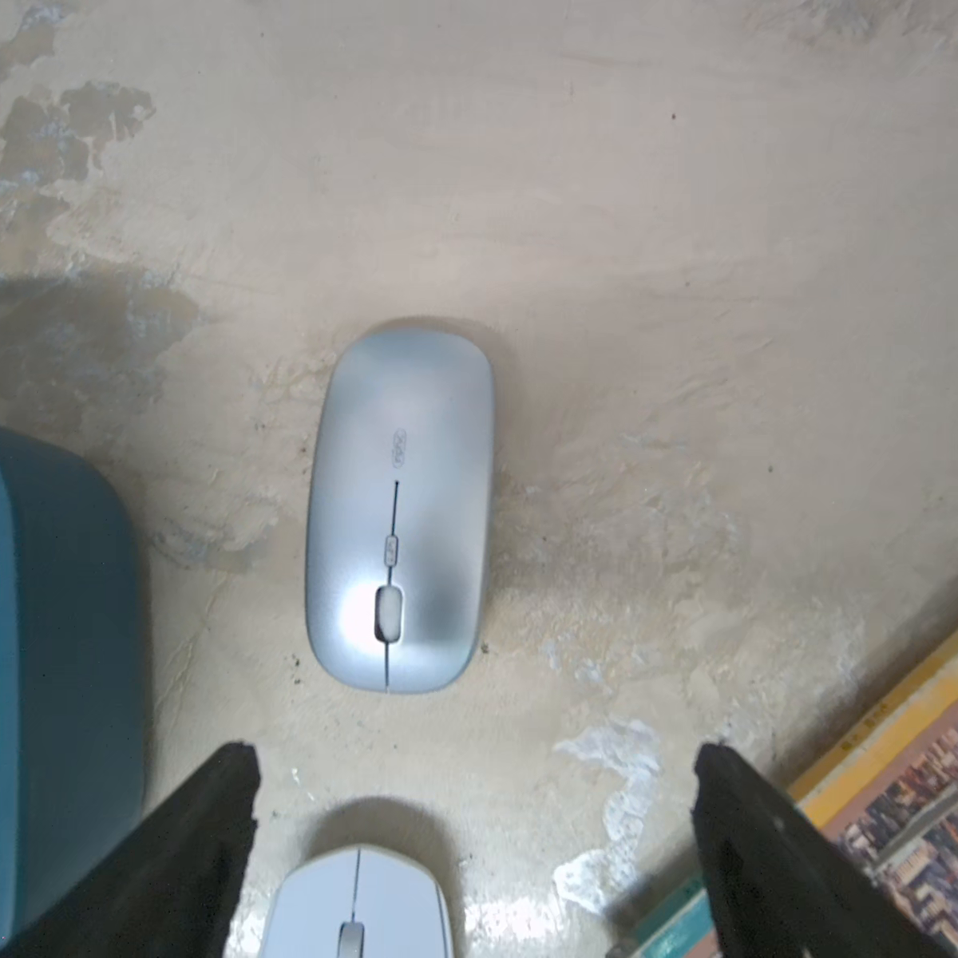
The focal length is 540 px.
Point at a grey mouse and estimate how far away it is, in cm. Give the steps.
Location: (398, 524)
Opposite edges: (310, 505), (489, 515)
Apparent size = sqrt((489 - 310)**2 + (515 - 505)**2) = 179 px
Physical size ~ 5.5 cm
Depth = focal length * physical size / apparent size = 540 * 5.5 / 179 = 16.6 cm
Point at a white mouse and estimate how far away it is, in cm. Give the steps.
Location: (361, 903)
Opposite edges: (273, 901), (445, 901)
Apparent size = 445 - 273 = 172 px
Physical size ~ 5.0 cm
Depth = focal length * physical size / apparent size = 540 * 5.0 / 172 = 15.7 cm
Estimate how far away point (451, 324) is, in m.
0.197
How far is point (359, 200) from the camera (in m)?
0.204
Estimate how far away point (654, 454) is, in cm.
18.7
